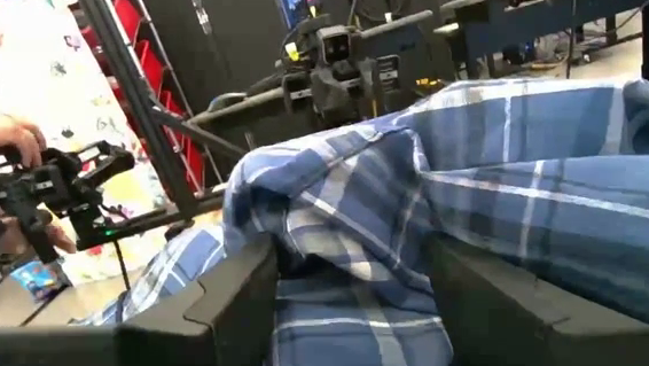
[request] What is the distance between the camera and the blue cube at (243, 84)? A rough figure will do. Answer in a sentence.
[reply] I can't answer that: there isn't a blue cube in the photo.
[request] Find the plaid shirt. Give the pixel, then the depth in cm.
[reply] (351, 288), 10 cm
